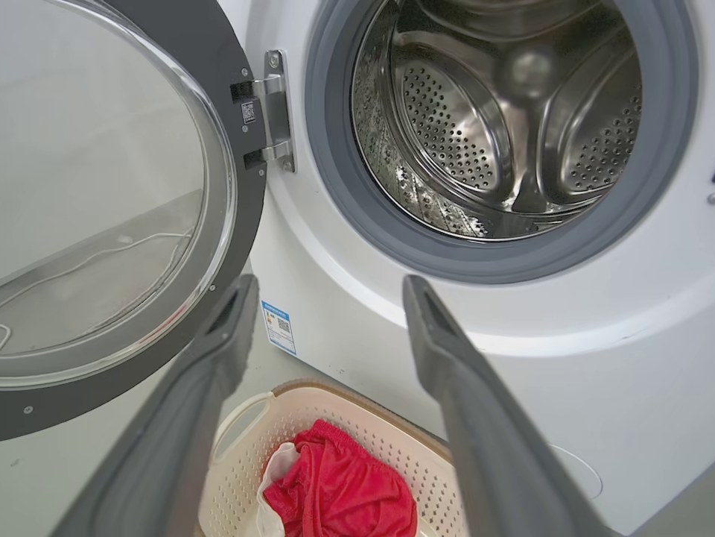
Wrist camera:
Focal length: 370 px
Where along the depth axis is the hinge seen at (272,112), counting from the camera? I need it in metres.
The depth is 0.427 m.
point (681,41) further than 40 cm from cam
no
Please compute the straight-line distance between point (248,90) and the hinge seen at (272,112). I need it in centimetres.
Best guess: 4.2 cm.
